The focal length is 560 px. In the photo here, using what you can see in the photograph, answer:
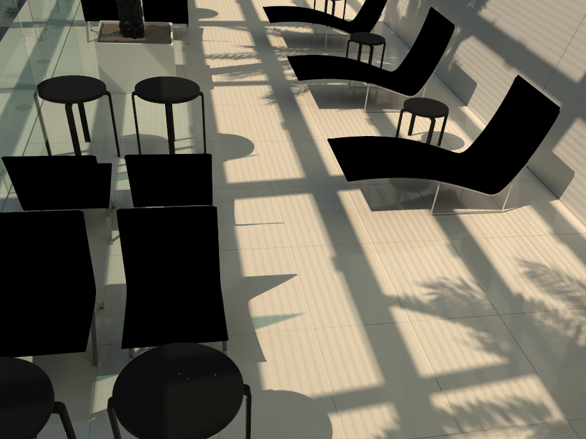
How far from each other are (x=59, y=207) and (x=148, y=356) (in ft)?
8.33

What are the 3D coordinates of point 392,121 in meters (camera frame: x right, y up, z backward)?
(1.37, 1.33, -8.03)

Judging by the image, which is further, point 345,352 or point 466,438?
point 345,352

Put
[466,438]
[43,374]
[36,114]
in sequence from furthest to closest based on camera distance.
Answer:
1. [36,114]
2. [466,438]
3. [43,374]

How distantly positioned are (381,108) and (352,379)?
5.24 m

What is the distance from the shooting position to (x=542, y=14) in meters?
7.47

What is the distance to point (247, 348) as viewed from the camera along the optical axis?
4.17 meters

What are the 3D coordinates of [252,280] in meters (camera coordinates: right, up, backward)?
(-0.36, -0.53, -4.88)

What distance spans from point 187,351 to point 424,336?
2.14 metres

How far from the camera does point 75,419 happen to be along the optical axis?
3528 mm

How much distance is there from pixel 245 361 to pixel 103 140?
3968 mm

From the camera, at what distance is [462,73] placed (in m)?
8.99

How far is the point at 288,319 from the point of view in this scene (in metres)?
4.48

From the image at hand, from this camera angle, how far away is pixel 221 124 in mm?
7542

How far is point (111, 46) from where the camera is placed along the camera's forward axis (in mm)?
7817

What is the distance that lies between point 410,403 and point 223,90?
5.94 metres

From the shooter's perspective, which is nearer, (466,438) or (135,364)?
(135,364)

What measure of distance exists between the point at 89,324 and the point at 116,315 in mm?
535

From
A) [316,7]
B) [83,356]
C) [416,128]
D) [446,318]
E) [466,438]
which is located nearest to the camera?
[466,438]

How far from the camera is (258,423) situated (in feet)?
11.8

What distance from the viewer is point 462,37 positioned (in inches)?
362

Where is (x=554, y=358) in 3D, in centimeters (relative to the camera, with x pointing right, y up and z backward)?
(209, -109, -429)

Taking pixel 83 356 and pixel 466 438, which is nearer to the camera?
pixel 466 438
